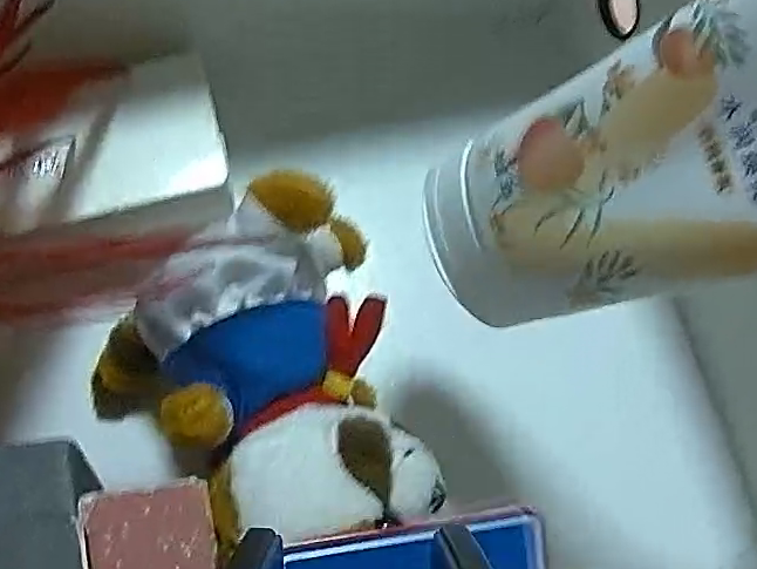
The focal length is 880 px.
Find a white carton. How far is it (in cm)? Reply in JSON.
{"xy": [158, 143], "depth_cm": 24.5}
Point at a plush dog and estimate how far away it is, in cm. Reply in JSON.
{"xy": [288, 366], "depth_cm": 20.2}
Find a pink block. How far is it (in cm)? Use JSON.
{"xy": [149, 537], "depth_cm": 15.1}
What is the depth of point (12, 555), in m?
0.157
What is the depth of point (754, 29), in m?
0.134
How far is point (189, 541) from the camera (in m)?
0.152
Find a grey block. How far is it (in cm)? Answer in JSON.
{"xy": [19, 519], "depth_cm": 16.0}
